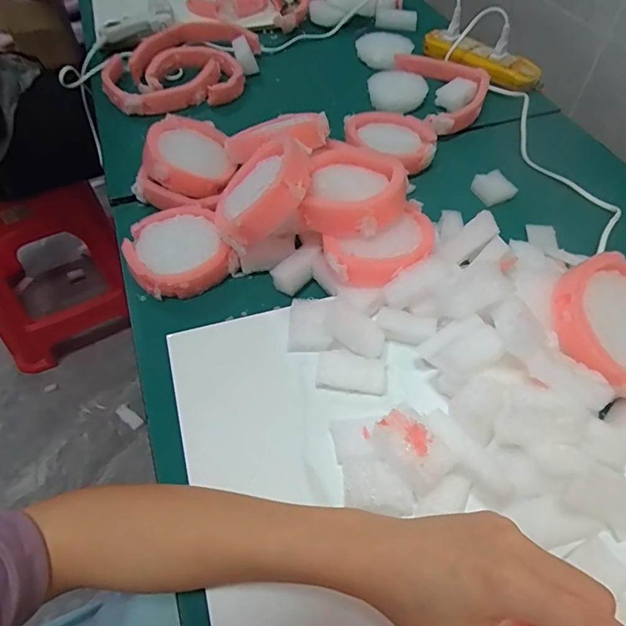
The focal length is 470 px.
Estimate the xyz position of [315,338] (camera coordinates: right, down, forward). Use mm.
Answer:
(2, 21, 383)

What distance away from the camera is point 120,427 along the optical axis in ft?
3.740

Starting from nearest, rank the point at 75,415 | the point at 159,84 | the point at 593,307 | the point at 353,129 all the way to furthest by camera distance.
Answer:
the point at 593,307
the point at 353,129
the point at 159,84
the point at 75,415

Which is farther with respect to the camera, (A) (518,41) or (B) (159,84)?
(A) (518,41)

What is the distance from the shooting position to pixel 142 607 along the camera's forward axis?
344mm

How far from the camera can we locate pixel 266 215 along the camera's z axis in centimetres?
40.0

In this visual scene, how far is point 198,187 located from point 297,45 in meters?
0.410

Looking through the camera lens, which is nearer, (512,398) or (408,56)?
(512,398)

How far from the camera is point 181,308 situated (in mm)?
428

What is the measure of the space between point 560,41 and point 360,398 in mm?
753

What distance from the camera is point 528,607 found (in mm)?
182

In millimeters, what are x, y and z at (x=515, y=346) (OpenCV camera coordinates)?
(143, 23, 334)

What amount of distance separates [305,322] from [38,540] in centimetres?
22.7

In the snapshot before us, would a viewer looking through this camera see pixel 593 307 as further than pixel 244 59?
No

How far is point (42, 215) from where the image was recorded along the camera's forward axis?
0.986m

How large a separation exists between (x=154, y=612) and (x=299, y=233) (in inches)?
13.15

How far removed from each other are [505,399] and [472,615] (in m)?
0.152

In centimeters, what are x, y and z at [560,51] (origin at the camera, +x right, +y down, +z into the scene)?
(40.9, -43.2, 78.0)

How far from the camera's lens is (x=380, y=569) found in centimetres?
22.1

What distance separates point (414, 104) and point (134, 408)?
37.44 inches

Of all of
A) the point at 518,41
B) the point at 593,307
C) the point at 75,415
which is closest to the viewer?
the point at 593,307

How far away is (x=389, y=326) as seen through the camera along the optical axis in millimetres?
390

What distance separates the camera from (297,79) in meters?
0.716
